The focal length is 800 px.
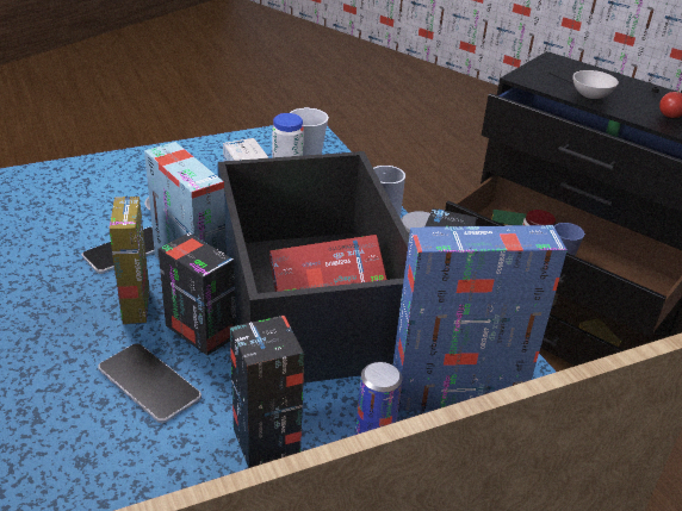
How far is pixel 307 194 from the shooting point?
4.727 ft

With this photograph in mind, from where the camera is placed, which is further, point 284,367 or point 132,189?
point 132,189

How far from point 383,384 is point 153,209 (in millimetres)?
559

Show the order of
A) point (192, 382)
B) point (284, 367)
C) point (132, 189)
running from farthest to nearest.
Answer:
point (132, 189)
point (192, 382)
point (284, 367)

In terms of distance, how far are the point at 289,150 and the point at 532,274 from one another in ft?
2.324

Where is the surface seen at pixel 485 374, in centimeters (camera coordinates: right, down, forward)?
(20.3, 16.7, 113.1)

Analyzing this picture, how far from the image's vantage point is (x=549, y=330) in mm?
2366

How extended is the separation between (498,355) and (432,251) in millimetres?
213

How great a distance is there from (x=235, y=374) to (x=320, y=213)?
0.513m

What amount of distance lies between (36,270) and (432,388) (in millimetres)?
714

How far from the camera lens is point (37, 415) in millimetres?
1113

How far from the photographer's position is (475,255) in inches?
39.50

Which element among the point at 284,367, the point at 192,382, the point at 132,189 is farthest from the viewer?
the point at 132,189

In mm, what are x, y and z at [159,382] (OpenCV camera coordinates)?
(-265, 186, 1165)

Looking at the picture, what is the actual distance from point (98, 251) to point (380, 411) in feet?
2.134

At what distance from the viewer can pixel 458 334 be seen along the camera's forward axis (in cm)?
107.9

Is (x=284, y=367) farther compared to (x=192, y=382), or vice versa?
(x=192, y=382)

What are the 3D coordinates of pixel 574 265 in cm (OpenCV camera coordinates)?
(60.5, 2.5, 209.9)

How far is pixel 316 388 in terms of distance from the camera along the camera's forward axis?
1185 mm

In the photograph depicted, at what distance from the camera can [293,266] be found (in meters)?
1.245

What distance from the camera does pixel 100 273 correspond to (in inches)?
54.15

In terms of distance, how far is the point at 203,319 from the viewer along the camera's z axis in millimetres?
1189
